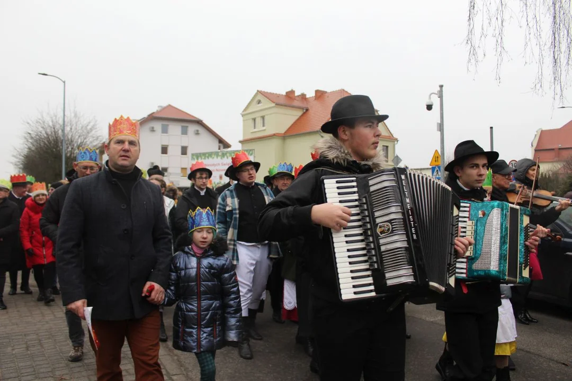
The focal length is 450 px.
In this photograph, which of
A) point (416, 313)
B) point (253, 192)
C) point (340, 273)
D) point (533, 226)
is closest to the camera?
point (340, 273)

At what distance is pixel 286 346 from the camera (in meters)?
5.44

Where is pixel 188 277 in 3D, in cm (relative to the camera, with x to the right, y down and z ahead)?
(-84, 75, 387)

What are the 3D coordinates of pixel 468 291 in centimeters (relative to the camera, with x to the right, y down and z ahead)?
(147, 81, 362)

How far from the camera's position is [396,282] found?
2.24 meters

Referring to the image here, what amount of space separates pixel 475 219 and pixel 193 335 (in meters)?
2.51

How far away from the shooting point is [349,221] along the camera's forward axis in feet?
7.50

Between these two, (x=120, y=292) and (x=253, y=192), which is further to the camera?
(x=253, y=192)

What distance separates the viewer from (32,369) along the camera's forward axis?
15.0 ft

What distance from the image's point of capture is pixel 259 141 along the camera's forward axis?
50.7 meters

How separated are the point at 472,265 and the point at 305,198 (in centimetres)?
177

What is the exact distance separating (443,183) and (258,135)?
48983 mm

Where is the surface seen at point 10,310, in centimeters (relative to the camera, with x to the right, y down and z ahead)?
(-437, 191, 715)

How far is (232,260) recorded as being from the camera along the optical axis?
5.49 meters

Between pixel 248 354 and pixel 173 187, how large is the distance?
5.22m

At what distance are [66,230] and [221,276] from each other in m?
1.39

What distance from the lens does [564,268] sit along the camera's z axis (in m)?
6.68

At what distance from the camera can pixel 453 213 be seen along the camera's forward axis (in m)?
2.83

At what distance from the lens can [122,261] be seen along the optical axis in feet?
10.4

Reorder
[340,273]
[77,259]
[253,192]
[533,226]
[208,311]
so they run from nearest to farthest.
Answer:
[340,273]
[77,259]
[208,311]
[533,226]
[253,192]

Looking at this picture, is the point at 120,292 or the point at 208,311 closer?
the point at 120,292

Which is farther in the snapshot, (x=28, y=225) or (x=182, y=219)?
(x=28, y=225)

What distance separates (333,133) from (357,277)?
3.35 ft
